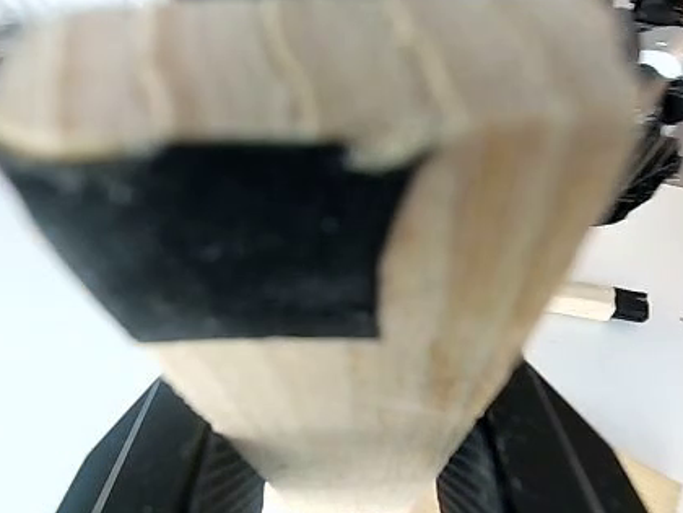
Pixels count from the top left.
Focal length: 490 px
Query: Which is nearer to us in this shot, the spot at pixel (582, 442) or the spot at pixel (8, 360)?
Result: the spot at pixel (582, 442)
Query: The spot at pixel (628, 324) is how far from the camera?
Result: 430 mm
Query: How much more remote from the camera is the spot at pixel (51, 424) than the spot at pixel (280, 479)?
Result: 254 mm
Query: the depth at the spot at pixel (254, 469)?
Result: 69 mm
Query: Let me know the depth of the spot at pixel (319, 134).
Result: 29 mm
